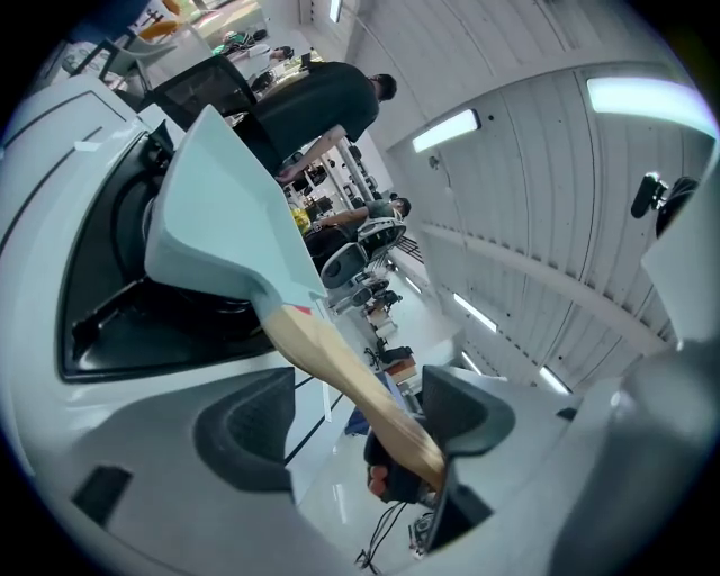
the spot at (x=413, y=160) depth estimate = 8.6 ft
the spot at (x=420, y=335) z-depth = 15.4 ft
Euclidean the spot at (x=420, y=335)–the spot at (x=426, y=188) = 12.5 ft
